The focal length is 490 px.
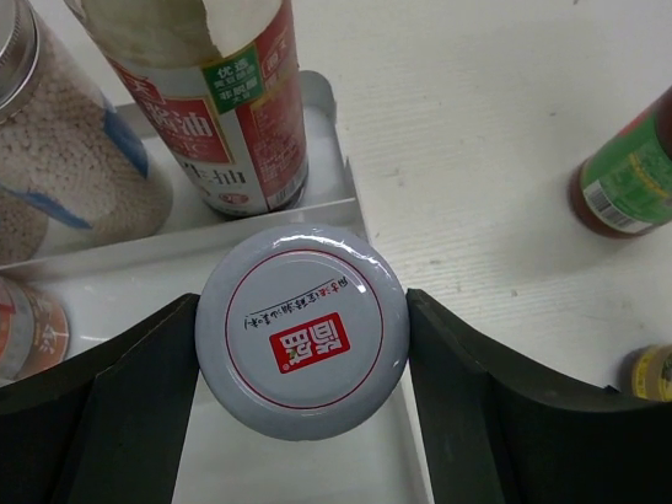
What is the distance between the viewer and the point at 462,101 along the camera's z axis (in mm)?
302

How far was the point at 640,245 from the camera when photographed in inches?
11.02

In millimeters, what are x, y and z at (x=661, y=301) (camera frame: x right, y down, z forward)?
(180, 28, 272)

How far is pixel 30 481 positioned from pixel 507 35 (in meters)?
0.34

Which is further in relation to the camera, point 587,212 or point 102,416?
point 587,212

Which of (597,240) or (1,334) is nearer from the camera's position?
(1,334)

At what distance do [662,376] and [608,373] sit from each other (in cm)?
3.2

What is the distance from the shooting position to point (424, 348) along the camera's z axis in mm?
124

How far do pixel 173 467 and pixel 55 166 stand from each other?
0.12m

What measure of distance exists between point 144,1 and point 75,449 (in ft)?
0.33

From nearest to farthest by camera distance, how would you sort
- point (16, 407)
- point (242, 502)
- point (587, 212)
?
point (16, 407)
point (242, 502)
point (587, 212)

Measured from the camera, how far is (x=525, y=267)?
0.905 feet

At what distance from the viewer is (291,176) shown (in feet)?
0.77

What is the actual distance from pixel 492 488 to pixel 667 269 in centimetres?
26.0

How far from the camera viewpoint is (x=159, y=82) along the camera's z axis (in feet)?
0.45

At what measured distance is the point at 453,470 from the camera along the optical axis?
0.10 metres

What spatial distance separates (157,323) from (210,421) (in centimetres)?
15.8

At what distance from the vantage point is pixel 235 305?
0.445 feet

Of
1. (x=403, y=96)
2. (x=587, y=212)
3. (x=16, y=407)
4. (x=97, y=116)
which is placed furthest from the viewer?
(x=403, y=96)

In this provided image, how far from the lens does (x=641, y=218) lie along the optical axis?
245mm

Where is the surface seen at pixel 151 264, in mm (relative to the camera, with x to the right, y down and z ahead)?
(-104, 7, 270)

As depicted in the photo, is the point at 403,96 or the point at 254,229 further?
the point at 403,96

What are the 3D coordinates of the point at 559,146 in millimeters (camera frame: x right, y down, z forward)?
(136, -64, 295)
